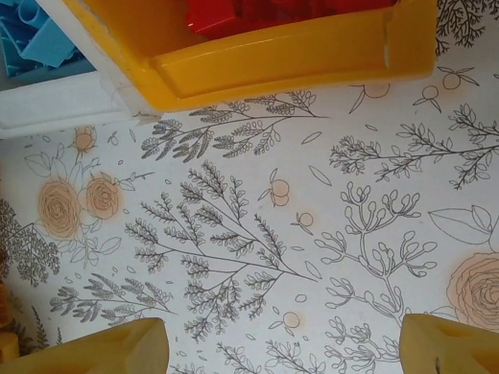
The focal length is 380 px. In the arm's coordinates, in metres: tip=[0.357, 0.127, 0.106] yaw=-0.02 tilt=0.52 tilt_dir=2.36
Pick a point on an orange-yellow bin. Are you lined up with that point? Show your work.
Orange-yellow bin: pixel (286, 57)
Spot straight below the gripper: (356, 248)
Error right in the picture ≈ -0.017 m
Error up in the picture ≈ 0.081 m
Picture right, in the arm's axes = (cos(yaw), sin(yaw)) = (cos(-0.02), sin(-0.02)) = (1.000, -0.020)
Picture up, in the arm's axes = (-sin(yaw), cos(yaw)) = (0.020, 1.000)
Move = error right × picture right + error up × picture up = -0.017 × (1.000, -0.020) + 0.081 × (0.020, 1.000) = (-0.015, 0.081) m
Goal = tip + move = (0.357, 0.127) + (-0.015, 0.081) = (0.342, 0.208) m
Distance to move = √((-0.015)² + 0.081²) = 0.082 m
Lined up (within 0.02 m)? 0.082 ≥ 0.02, so no
